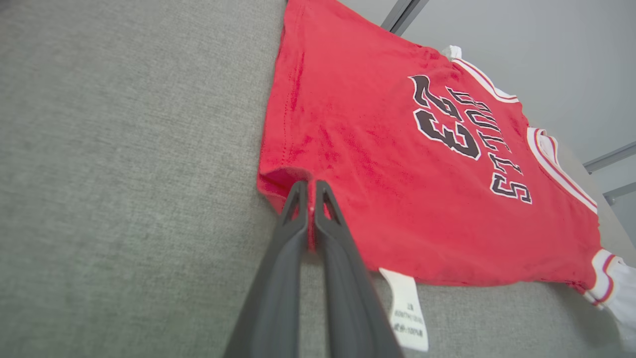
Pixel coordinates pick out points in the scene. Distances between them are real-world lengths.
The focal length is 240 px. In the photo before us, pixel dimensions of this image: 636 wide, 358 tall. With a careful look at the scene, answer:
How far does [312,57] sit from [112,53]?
0.457 feet

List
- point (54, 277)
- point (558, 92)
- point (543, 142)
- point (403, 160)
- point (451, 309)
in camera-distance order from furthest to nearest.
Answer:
1. point (558, 92)
2. point (543, 142)
3. point (403, 160)
4. point (451, 309)
5. point (54, 277)

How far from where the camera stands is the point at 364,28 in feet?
0.935

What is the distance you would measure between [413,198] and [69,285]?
0.190 meters

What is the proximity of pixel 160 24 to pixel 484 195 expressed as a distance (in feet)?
0.939

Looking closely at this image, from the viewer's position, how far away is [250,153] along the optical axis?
144 millimetres

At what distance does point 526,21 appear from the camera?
0.568 meters

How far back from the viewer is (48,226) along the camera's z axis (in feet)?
0.314

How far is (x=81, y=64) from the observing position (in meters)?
0.129

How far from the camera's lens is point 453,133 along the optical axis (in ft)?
0.808

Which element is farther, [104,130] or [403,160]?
[403,160]

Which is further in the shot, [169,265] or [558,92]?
[558,92]

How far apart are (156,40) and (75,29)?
4.4 centimetres

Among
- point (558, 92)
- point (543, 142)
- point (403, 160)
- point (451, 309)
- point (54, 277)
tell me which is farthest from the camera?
point (558, 92)

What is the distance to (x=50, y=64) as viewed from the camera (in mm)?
123

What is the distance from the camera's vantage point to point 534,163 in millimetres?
301

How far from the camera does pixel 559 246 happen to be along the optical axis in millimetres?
224

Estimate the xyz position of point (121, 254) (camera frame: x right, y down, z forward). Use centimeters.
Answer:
(-8.3, 3.5, 10.2)

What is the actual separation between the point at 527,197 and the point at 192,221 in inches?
12.08

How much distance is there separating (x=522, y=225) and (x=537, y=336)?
88mm

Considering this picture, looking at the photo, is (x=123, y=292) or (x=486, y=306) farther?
(x=486, y=306)

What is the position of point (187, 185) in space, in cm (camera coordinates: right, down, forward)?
(-6.6, 0.7, 12.3)

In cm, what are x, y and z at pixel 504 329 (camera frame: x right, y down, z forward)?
(13.3, 11.2, 16.7)
